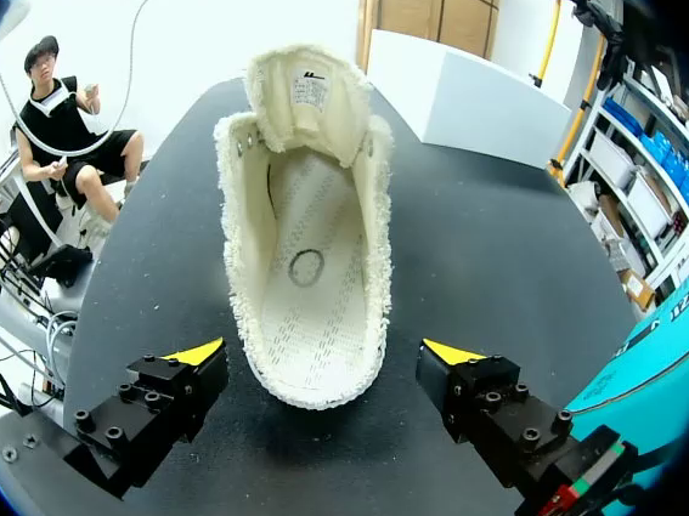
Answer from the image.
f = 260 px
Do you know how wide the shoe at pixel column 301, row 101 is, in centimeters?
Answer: 7.5 cm
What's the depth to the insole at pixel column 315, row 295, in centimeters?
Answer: 15.4 cm
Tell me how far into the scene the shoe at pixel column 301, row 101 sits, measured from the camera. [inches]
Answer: 5.9 in
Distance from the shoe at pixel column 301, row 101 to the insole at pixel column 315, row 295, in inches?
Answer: 5.0 in
